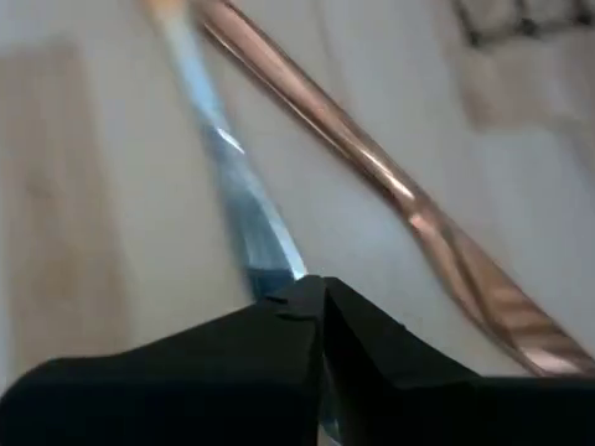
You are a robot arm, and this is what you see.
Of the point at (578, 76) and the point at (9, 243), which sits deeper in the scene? The point at (578, 76) lies farther out.
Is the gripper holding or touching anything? Its fingers overlap a long silvery metal object, but it isn't clear whether they are holding it.
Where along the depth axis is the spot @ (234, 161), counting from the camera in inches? Roughly 6 inches from the viewpoint.
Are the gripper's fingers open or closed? Closed, or nearly closed
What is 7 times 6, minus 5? 37
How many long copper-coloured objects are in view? Just one
